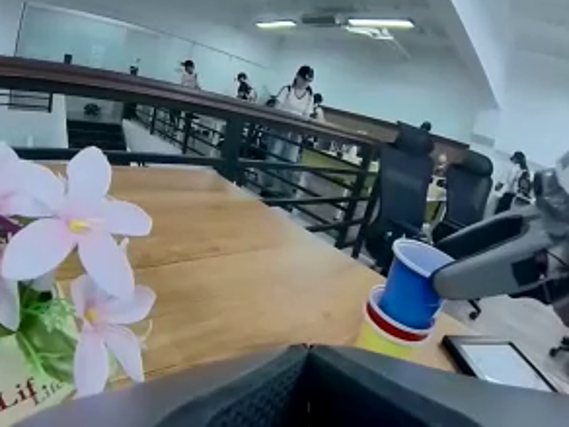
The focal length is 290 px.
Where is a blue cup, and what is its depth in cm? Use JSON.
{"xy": [408, 301], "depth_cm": 24.3}
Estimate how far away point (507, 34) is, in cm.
346.6
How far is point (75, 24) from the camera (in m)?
3.878
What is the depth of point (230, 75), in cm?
558.5
